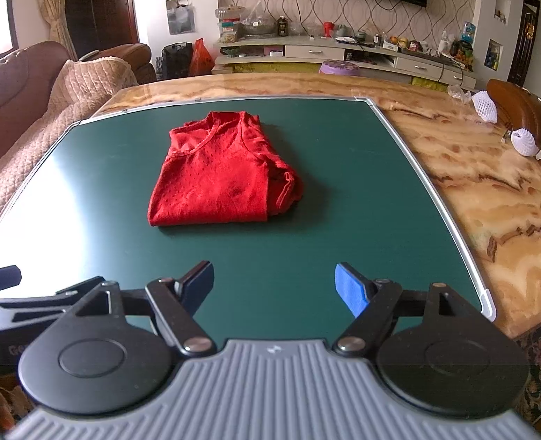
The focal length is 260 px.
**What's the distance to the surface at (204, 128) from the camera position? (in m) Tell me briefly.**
The camera sees the surface at (204, 128) at a depth of 0.467m.

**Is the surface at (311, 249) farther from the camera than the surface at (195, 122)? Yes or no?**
no

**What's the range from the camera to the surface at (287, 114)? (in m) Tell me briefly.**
The surface at (287, 114) appears at a camera distance of 0.525m.

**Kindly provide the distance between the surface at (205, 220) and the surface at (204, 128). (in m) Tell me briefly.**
From the surface at (205, 220) to the surface at (204, 128) it is 0.227m.

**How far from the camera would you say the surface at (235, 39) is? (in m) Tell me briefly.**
The surface at (235, 39) has a depth from the camera of 1.641m.

